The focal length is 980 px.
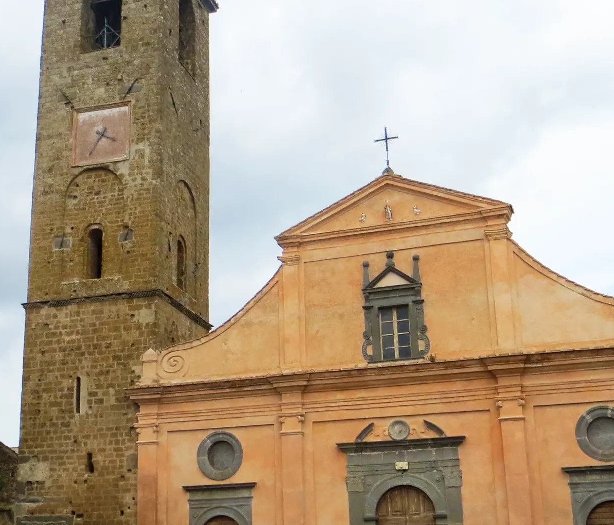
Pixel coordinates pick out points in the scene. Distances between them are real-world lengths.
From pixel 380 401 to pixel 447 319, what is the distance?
2.29 meters

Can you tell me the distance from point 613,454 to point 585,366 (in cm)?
181

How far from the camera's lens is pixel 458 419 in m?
20.7

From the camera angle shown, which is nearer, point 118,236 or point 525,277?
point 525,277

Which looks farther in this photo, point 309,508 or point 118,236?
point 118,236

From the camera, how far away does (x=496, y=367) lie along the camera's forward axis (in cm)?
2036

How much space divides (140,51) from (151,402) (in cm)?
1035

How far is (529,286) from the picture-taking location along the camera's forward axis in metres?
21.0

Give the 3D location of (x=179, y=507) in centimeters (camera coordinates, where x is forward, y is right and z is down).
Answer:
(2180, -288, 551)

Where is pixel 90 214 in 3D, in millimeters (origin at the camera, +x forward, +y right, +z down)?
(26359, -5868, -1311)

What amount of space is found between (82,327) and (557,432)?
40.1 feet

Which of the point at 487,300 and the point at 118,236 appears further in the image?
the point at 118,236

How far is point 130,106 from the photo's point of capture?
26.9 meters

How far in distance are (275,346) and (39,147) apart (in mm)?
9886

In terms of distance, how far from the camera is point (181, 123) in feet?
92.2

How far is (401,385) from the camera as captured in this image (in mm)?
21128

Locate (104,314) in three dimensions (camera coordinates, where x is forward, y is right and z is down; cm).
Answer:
(2512, -525, 134)

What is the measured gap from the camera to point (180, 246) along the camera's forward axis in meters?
27.5

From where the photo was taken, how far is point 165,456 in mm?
22250

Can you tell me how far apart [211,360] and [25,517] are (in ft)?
21.0

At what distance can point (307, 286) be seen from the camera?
22.5m
